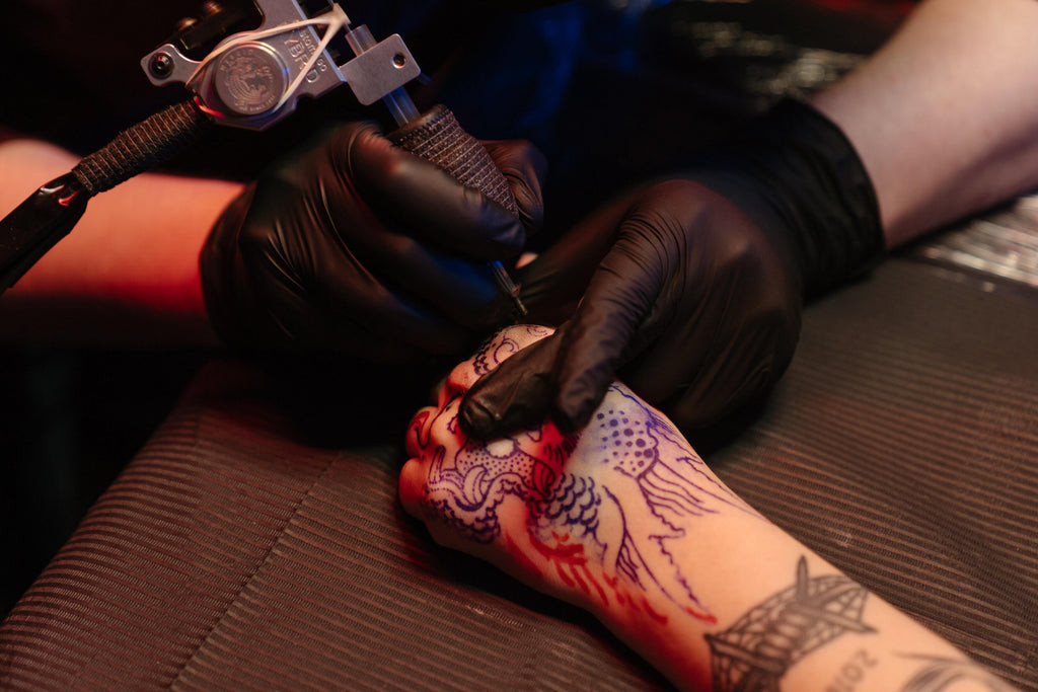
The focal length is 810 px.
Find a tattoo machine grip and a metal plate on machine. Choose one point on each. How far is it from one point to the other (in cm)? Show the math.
Tattoo machine grip: pixel (463, 167), depth ≈ 31.4 cm
Metal plate on machine: pixel (380, 70), depth ≈ 29.2 cm
Gap across the image ≈ 4.2 cm
Depth gap = 31.4 − 29.2 = 2.2 cm
Straight-line distance = √(gap across the image² + depth gap²) = √(4.2² + 2.2²) = 4.7 cm
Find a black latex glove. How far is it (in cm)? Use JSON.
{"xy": [691, 283], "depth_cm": 33.5}
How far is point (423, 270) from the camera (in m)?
0.319
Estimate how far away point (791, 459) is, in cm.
35.7
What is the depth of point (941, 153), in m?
0.430
